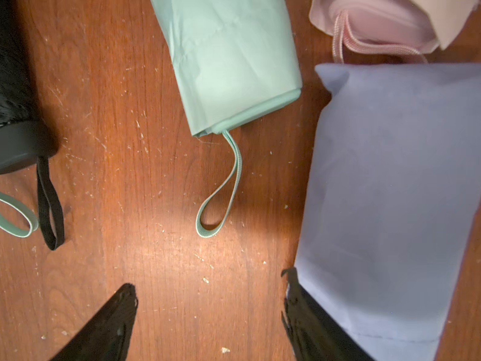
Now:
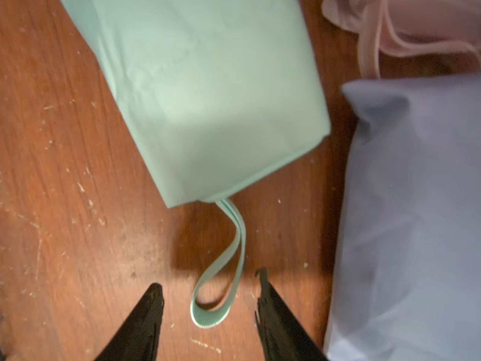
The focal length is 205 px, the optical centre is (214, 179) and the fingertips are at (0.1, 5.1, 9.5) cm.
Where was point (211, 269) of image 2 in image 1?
[214, 194]
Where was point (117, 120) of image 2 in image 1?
[169, 81]
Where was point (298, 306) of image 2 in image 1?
[277, 239]
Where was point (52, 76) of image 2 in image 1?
[134, 50]
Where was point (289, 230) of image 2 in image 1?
[276, 176]
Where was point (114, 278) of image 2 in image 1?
[146, 193]
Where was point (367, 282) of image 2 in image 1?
[318, 201]
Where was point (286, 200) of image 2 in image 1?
[276, 152]
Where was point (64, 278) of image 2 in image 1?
[114, 187]
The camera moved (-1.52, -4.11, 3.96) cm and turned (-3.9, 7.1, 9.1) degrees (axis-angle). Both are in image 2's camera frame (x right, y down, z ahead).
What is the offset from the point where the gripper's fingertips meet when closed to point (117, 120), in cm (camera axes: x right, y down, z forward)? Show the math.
Same point in image 1: (169, 81)
Lens distortion: small, but non-square pixels can throw off triangulation
Depth: about 9.5 cm
Right of the camera: about -4.5 cm
Down from the camera: about -2.5 cm
Offset = (right, down, depth) - fingertips = (-4.5, -2.5, 9.5) - (0.1, 5.1, 9.5) = (-4.6, -7.6, 0.0) cm
Between the fingers? no
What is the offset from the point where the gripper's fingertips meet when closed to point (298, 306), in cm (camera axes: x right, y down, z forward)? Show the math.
Same point in image 1: (277, 239)
Lens distortion: small
With the camera's turn undone = (277, 239) rotated by (3.9, -7.1, -9.1) degrees = (257, 214)
Shift in y = 214 - 306 = -92 px
Pixels from centre = 214 - 179 = 35 px
Depth = (focal length * move down - pixels from centre * move ahead) / shift = (205 * (-4.11) - 35 * 3.96) / (-92) = (-842.55 - 138.6) / (-92) = -981.15 / (-92) = 10.7 cm
Right of the camera: about 4.4 cm
Down from the camera: about 6.2 cm
Offset = (right, down, depth) - fingertips = (4.4, 6.2, 10.7) - (0.1, 5.1, 9.5) = (4.3, 1.1, 1.2) cm
Between the fingers? maybe
